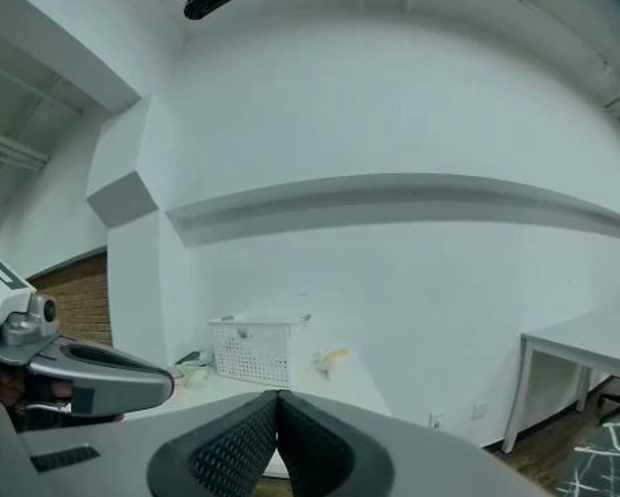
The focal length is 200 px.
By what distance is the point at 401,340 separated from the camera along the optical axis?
802 millimetres

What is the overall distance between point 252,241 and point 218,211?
0.235m

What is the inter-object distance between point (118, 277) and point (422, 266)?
1449 millimetres

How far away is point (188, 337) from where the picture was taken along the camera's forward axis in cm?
83.2

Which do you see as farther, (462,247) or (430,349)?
(462,247)

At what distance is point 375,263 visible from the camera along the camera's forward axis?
876mm

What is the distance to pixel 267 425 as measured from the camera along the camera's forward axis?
7.0 cm

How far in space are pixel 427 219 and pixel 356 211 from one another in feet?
1.103

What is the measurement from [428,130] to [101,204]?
154.6 cm

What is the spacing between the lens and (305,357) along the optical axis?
64.5 centimetres

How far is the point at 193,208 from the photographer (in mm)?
844

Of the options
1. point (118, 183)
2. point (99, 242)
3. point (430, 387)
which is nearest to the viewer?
point (118, 183)

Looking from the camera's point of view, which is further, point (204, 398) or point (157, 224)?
point (157, 224)

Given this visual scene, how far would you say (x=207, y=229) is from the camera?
94.6 cm

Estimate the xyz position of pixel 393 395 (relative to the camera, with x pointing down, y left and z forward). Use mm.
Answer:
(641, -405, 747)

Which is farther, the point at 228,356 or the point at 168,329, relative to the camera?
the point at 168,329

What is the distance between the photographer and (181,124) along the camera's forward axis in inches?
34.33

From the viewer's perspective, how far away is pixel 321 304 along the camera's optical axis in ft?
2.791

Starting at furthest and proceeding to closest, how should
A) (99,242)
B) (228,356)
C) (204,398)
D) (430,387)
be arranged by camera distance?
(99,242) → (430,387) → (228,356) → (204,398)

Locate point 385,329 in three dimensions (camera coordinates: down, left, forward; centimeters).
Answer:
(33.9, -33.7, 81.6)

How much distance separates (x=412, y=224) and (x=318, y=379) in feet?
2.501

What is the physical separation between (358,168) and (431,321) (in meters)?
0.713

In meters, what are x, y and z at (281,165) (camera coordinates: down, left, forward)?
(-0.333, 0.109, 0.799)
